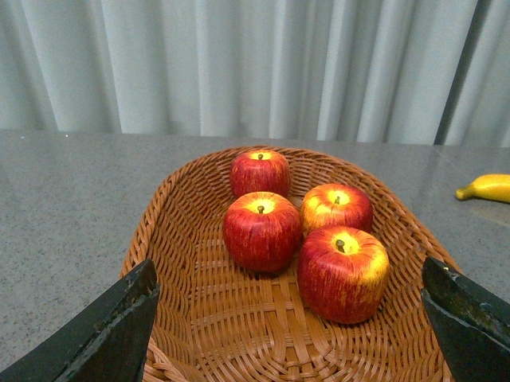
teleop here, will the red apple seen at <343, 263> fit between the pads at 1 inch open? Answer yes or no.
no

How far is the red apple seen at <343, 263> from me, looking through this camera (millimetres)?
221 millimetres

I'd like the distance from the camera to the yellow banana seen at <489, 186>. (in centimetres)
44.1 centimetres

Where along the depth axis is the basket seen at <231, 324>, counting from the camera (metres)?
0.243 metres

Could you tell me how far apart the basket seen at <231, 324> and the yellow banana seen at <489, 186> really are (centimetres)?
41.5 centimetres

